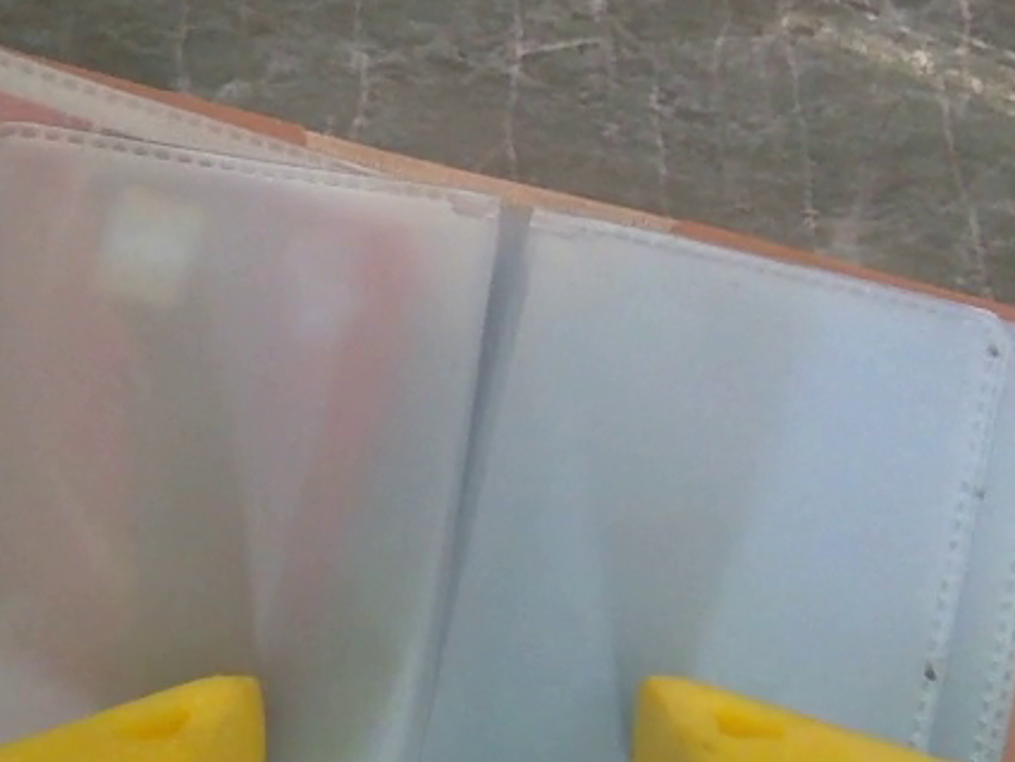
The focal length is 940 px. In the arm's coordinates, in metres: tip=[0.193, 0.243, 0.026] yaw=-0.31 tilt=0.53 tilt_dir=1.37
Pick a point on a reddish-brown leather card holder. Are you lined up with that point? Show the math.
Reddish-brown leather card holder: pixel (727, 526)
Going straight down, the gripper lands at: (453, 720)
Error right in the picture ≈ 0.028 m
Error up in the picture ≈ 0.020 m
Picture right, in the arm's axes = (cos(yaw), sin(yaw)) = (cos(-0.31), sin(-0.31)) = (0.952, -0.305)
Picture up, in the arm's axes = (-sin(yaw), cos(yaw)) = (0.305, 0.952)
Move = error right × picture right + error up × picture up = 0.028 × (0.952, -0.305) + 0.020 × (0.305, 0.952) = (0.033, 0.010) m
New position = tip + move = (0.193, 0.243) + (0.033, 0.010) = (0.226, 0.253) m
Length of the move = √(0.033² + 0.010²) = 0.034 m
Lined up (within 0.02 m)? 0.034 ≥ 0.02, so no
